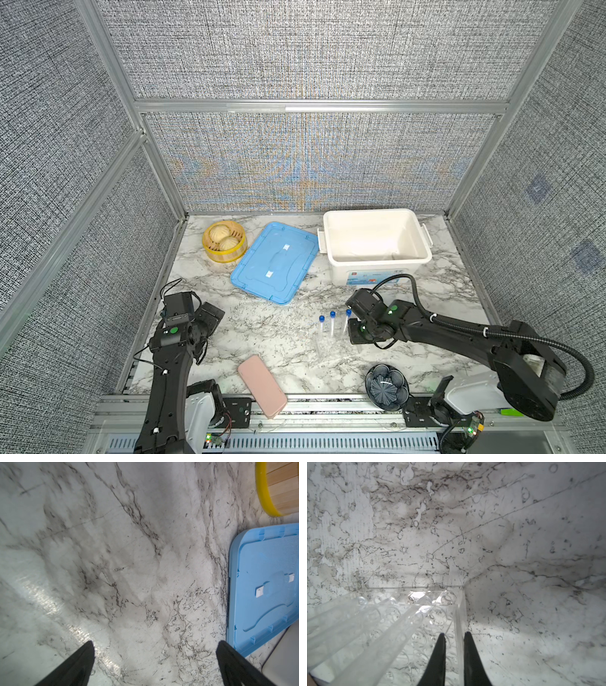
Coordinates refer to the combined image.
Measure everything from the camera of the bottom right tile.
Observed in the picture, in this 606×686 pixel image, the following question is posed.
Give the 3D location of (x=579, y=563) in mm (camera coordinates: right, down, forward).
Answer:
(94, -8, 99)

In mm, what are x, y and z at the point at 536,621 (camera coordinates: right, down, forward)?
(71, 39, 114)

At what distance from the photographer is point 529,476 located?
9.1cm

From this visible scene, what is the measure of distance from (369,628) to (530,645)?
174 millimetres

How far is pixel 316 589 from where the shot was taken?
0.498ft

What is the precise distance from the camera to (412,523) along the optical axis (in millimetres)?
113

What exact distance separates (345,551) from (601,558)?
23.1 cm

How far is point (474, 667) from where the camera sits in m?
0.065

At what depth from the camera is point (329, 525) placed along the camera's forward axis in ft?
0.422

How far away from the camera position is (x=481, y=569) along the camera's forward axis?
0.368ft

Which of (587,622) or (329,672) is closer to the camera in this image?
(587,622)

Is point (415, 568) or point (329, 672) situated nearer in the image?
point (415, 568)

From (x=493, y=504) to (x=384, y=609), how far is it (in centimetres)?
14.8

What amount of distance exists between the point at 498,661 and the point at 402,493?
0.577ft

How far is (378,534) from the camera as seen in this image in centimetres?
12.1

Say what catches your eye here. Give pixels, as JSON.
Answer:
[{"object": "tubes", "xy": [394, 632]}]

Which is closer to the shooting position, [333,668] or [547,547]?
[547,547]

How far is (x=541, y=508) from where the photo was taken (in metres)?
0.094
